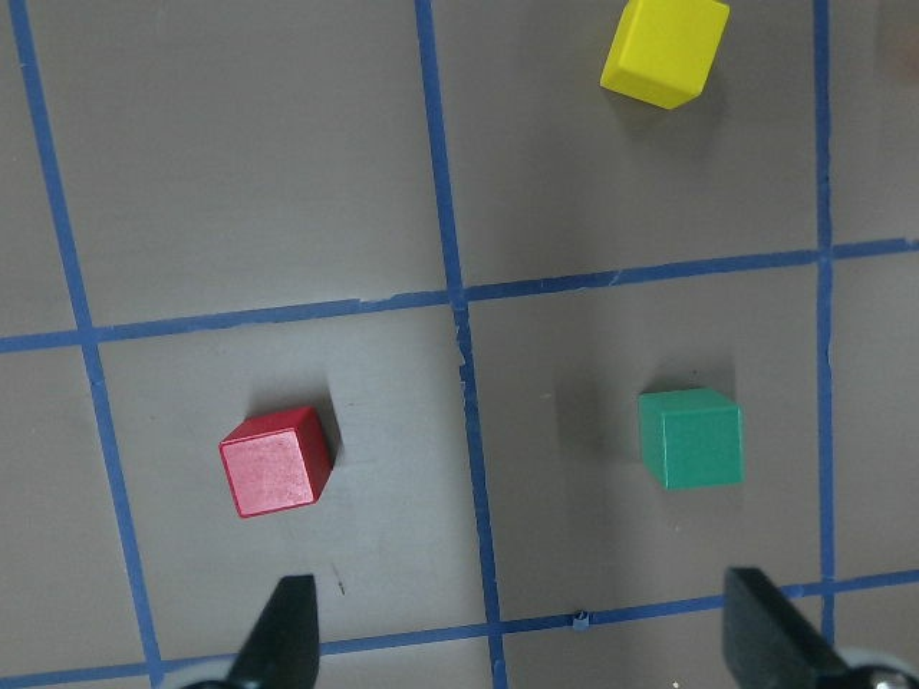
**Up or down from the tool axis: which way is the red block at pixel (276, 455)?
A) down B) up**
A) down

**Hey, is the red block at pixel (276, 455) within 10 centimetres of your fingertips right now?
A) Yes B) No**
B) No

